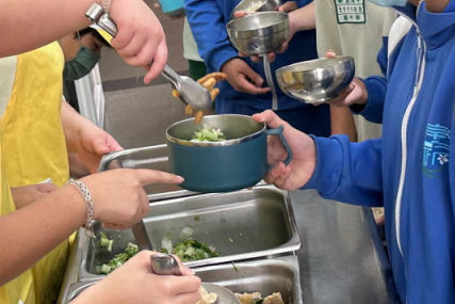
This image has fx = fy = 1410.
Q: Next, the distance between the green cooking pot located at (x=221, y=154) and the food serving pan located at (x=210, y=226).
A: About 0.40 m, straight-line.
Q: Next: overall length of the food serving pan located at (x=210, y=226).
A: around 0.35 m
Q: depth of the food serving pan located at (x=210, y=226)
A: Roughly 2.23 m from the viewpoint.
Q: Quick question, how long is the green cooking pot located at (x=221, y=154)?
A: About 0.16 m, I think.
